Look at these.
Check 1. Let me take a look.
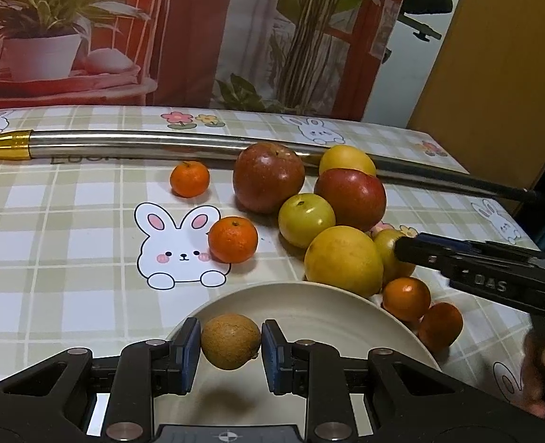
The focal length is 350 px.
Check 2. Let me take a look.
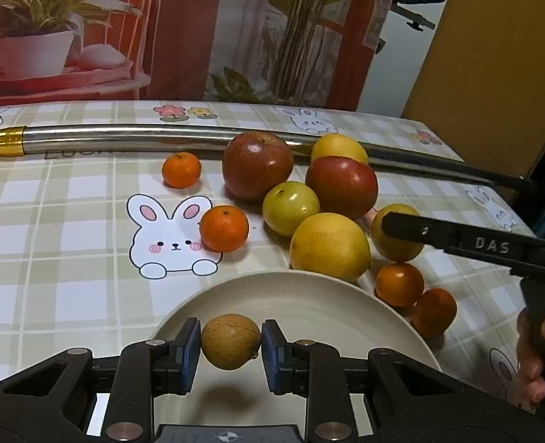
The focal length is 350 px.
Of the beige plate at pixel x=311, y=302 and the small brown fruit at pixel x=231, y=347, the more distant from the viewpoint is the beige plate.
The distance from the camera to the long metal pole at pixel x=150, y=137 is 33 centimetres.
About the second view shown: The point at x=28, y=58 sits 46 centimetres from the camera.
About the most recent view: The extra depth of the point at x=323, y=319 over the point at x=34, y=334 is 6 centimetres.
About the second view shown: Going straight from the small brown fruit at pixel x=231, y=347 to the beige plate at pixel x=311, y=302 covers 11 centimetres.
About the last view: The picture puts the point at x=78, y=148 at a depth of 31 centimetres.
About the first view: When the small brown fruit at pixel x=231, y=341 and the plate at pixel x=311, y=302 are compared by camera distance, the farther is the plate.
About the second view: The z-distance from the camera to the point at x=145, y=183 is 31 centimetres.
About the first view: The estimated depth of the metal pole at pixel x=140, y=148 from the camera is 33 centimetres.
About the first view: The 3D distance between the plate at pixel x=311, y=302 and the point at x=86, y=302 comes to 15 centimetres.
